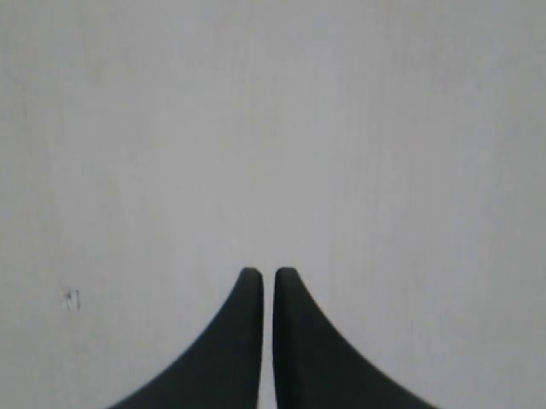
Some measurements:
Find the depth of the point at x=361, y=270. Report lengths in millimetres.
210
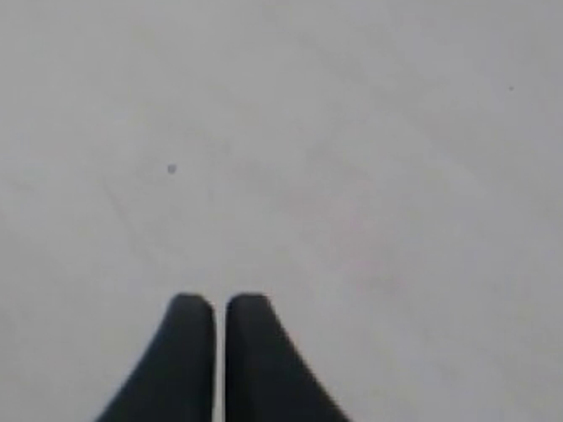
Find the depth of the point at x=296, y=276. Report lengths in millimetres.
404
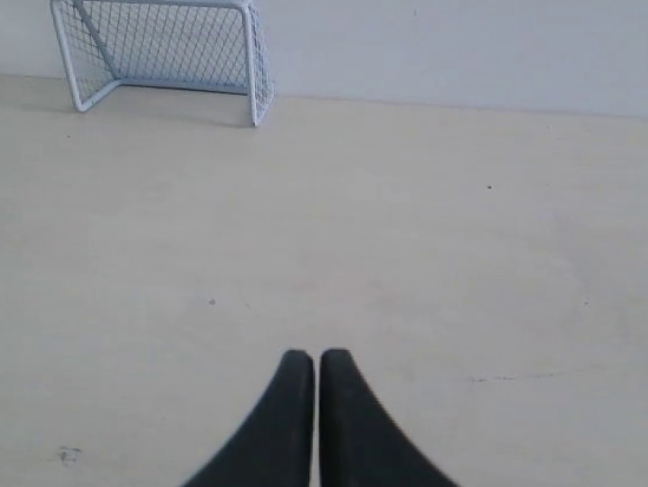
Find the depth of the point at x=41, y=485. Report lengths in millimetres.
290
